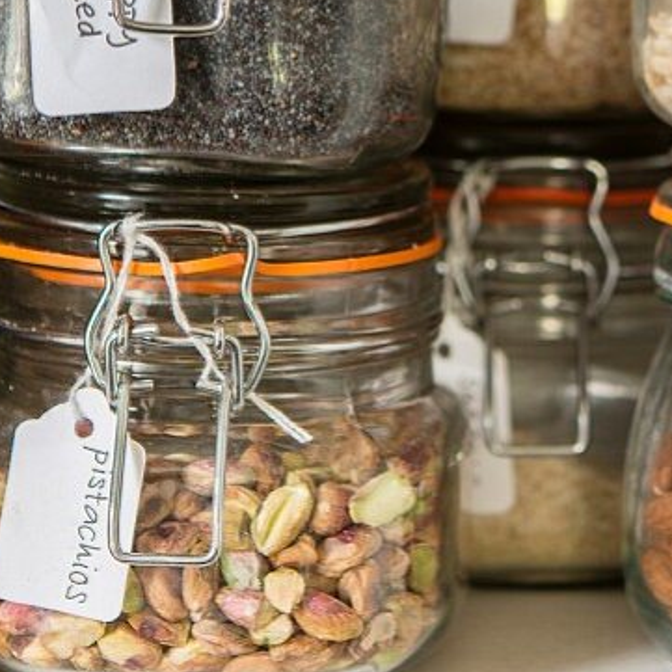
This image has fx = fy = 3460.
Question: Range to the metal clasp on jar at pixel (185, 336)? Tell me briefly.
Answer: That's 0.691 m.

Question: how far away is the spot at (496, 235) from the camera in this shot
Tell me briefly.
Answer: Close to 0.782 m.

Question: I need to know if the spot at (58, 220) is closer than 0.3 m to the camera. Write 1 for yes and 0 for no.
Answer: 0

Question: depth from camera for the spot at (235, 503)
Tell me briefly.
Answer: Close to 0.687 m.

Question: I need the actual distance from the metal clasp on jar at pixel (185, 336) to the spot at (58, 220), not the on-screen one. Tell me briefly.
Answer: About 0.038 m.

